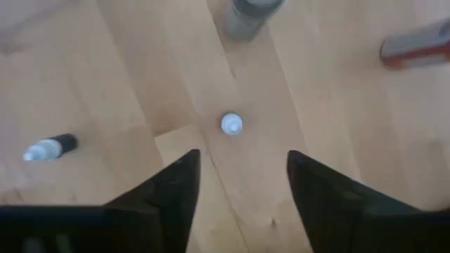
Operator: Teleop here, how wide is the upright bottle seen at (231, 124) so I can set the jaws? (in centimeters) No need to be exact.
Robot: 2 centimeters
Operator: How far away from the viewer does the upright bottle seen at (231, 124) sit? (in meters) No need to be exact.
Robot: 0.20 meters
